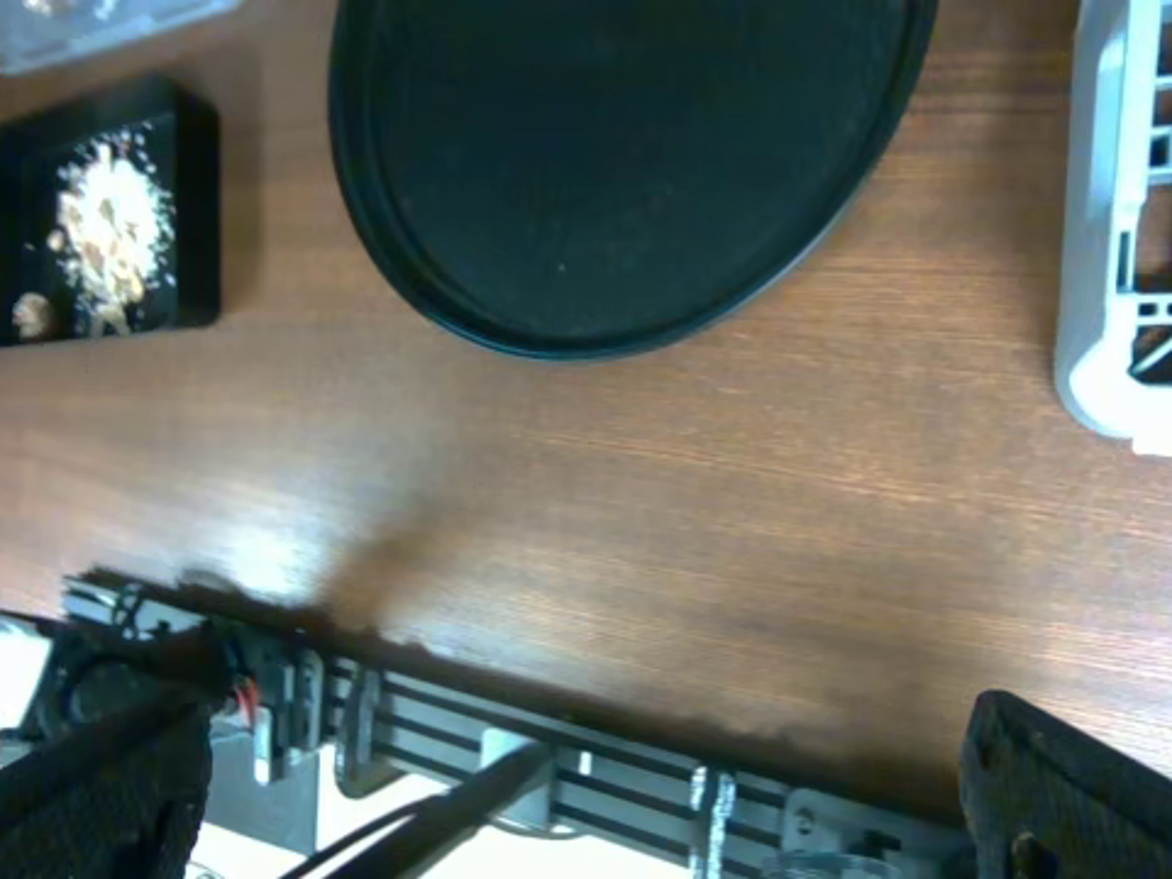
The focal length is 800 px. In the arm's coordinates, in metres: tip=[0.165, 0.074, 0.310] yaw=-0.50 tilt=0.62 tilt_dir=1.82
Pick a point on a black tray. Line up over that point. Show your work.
Black tray: pixel (606, 155)
Spot straight below the gripper: (877, 518)
Gap right in the picture ~ -0.142 m
Gap up in the picture ~ 0.199 m
Picture right, in the arm's axes = (cos(yaw), sin(yaw)) = (cos(-0.50), sin(-0.50)) = (0.878, -0.479)
Picture up, in the arm's axes = (-sin(yaw), cos(yaw)) = (0.479, 0.878)
Move = gap right * picture right + gap up * picture up = -0.142 * (0.878, -0.479) + 0.199 * (0.479, 0.878) = (-0.029, 0.243) m
New position = tip + move = (0.165, 0.074) + (-0.029, 0.243) = (0.136, 0.317) m
Distance to move = sqrt((-0.029)**2 + 0.243**2) = 0.245 m
Lined up already (within 0.02 m)? 0.245 >= 0.02, so no
